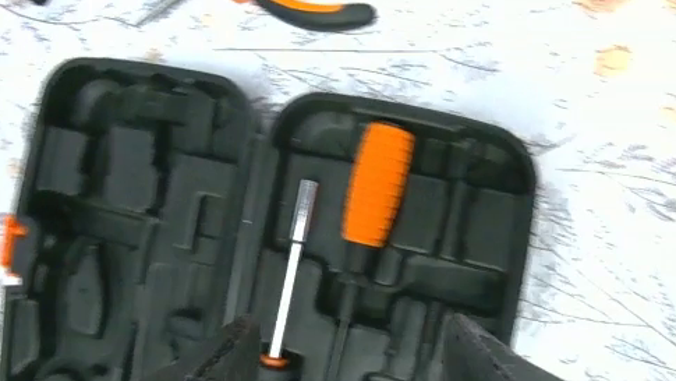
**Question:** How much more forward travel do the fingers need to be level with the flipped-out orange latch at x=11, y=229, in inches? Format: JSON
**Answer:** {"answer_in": 5.7}

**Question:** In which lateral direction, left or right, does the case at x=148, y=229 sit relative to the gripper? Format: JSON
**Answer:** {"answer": "left"}

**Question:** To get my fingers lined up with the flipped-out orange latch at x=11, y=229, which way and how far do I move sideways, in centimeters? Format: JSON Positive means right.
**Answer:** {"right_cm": -21.0}

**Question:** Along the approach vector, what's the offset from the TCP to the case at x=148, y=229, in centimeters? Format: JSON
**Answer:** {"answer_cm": 14.7}

